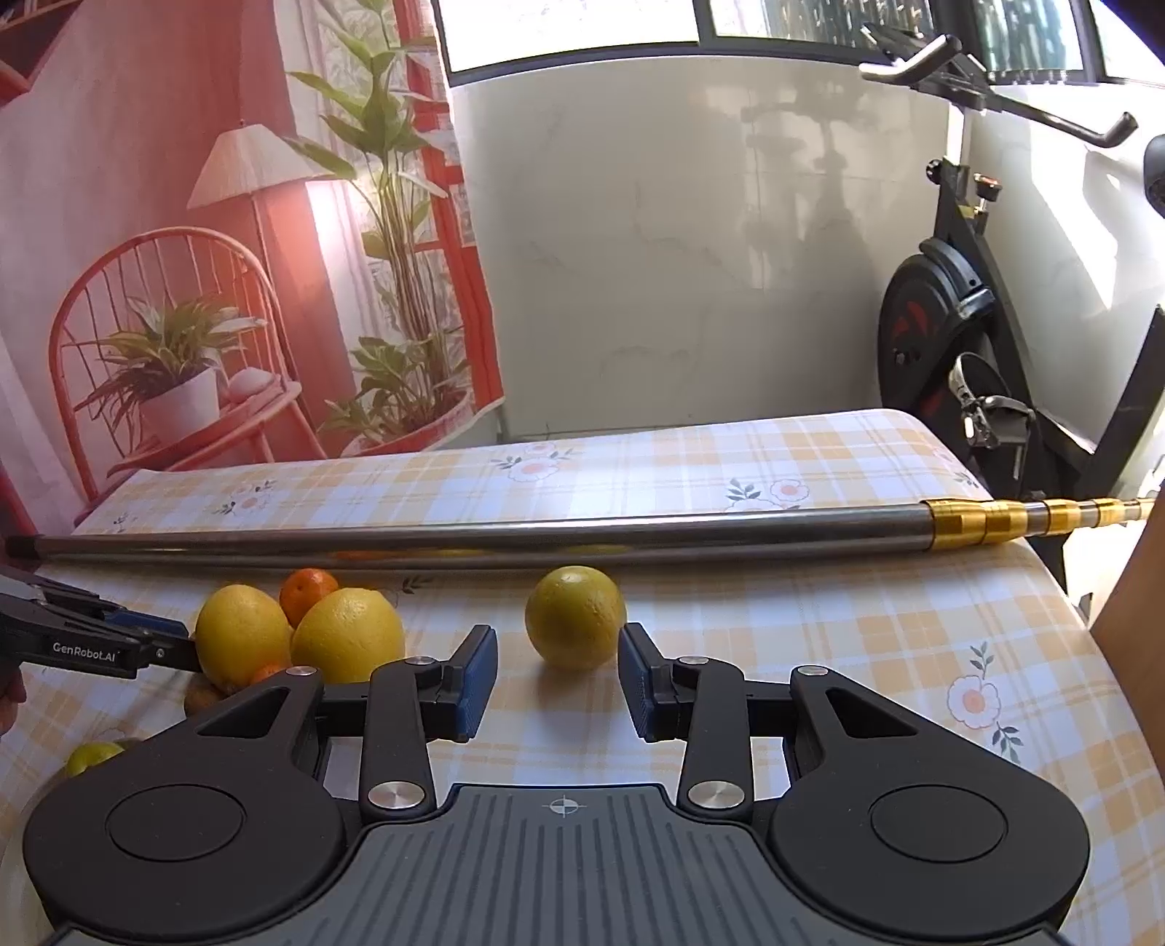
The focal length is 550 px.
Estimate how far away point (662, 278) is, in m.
1.225
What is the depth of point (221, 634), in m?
0.236
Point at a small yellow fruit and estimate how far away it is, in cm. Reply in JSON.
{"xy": [349, 632], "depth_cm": 22.7}
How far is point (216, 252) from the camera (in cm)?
66.2
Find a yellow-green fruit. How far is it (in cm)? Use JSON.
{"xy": [576, 612], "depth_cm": 23.1}
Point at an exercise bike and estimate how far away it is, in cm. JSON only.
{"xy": [956, 287], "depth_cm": 72.3}
